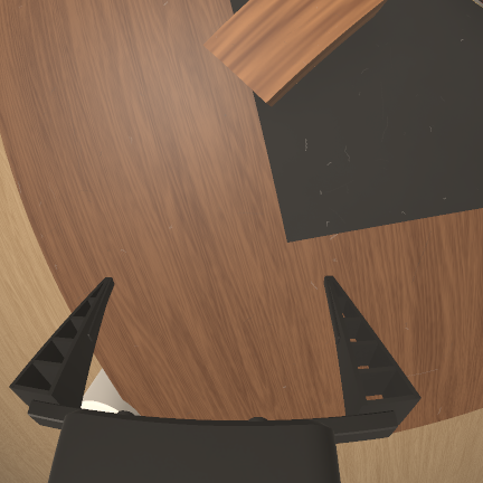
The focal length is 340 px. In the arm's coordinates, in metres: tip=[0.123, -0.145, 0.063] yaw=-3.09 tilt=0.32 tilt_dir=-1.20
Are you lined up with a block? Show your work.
Block: at (291, 34)
Spot straight below the gripper: (250, 205)
Offset right in the picture ≈ 0.030 m
Offset up in the picture ≈ 0.112 m
Picture right, in the arm's axes = (cos(yaw), sin(yaw)) = (cos(-3.09), sin(-3.09)) = (-0.999, -0.052)
Picture up, in the arm's axes = (-sin(yaw), cos(yaw)) = (0.052, -0.999)
Move = offset right × picture right + offset up × picture up = 0.030 × (-0.999, -0.052) + 0.112 × (0.052, -0.999) = (-0.024, -0.113) m
Goal = tip + move = (0.123, -0.145) + (-0.024, -0.113) = (0.099, -0.258) m
Length of the move = √((-0.024)² + (-0.113)²) = 0.116 m
Lined up (within 0.02 m)? 0.116 ≥ 0.02, so no
